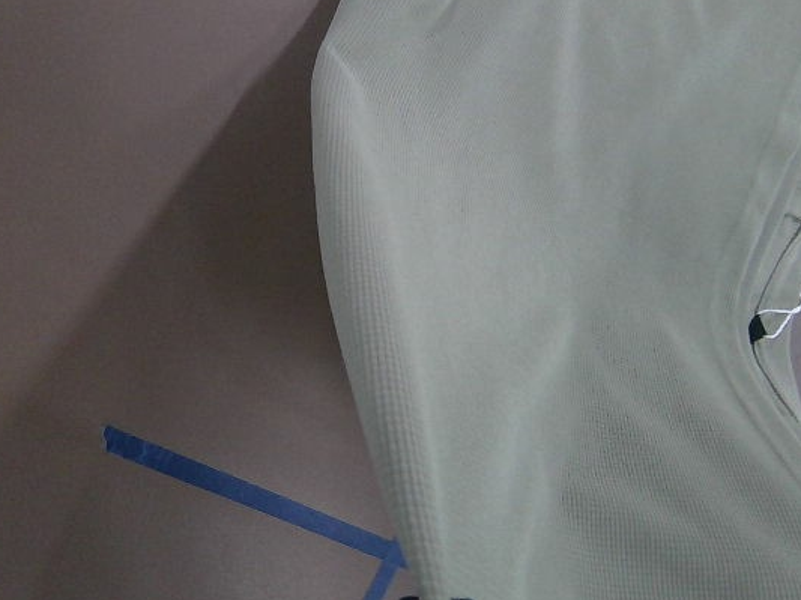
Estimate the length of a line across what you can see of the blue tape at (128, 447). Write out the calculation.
Real size ≈ 15.5 cm
Edges: (104, 436), (392, 553)
Size in pixels = sqrt((392 - 104)^2 + (553 - 436)^2) = 311 px
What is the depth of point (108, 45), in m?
0.30
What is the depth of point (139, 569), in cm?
31.1
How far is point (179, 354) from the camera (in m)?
0.31
